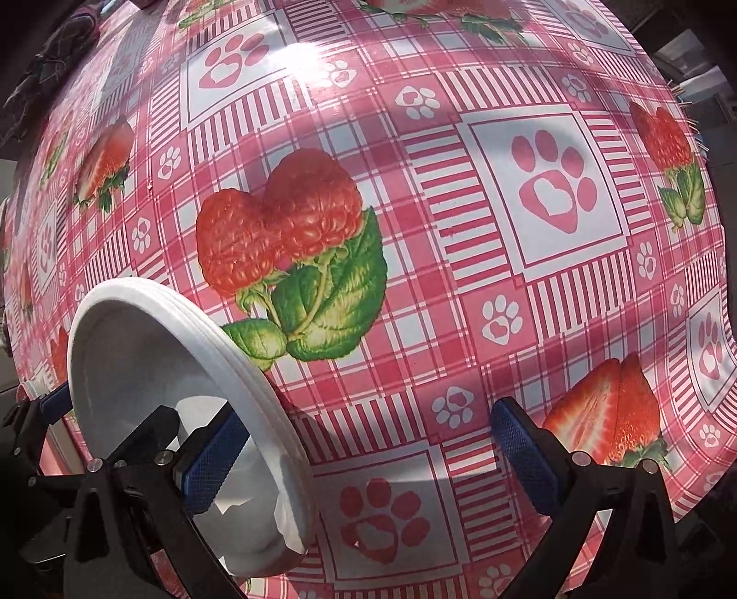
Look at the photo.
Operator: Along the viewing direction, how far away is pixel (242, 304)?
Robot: The camera is 119mm from pixel (242, 304).
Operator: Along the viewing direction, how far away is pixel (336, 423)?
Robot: The camera is 122mm from pixel (336, 423).
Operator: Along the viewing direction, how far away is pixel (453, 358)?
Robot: The camera is 113mm from pixel (453, 358).
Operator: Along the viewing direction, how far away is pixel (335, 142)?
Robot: The camera is 104mm from pixel (335, 142).
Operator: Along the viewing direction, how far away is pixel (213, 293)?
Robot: The camera is 119mm from pixel (213, 293).
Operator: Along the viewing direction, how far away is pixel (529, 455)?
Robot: The camera is 75mm from pixel (529, 455).
